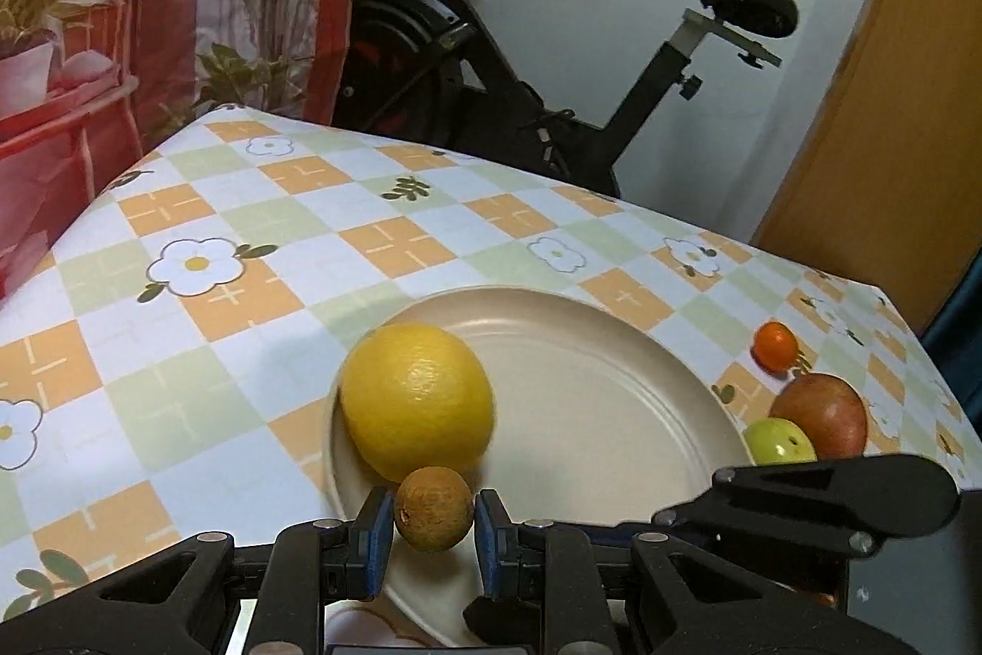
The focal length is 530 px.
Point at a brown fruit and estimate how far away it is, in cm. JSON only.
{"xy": [433, 509], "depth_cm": 14.9}
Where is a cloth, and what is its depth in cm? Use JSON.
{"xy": [159, 337], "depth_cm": 22.6}
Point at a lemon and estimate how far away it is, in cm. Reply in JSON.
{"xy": [417, 409], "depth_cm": 16.6}
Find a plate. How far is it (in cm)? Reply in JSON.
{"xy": [617, 392], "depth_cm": 25.4}
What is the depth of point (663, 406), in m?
0.250
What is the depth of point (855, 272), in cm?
55.0
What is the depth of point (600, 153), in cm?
94.8
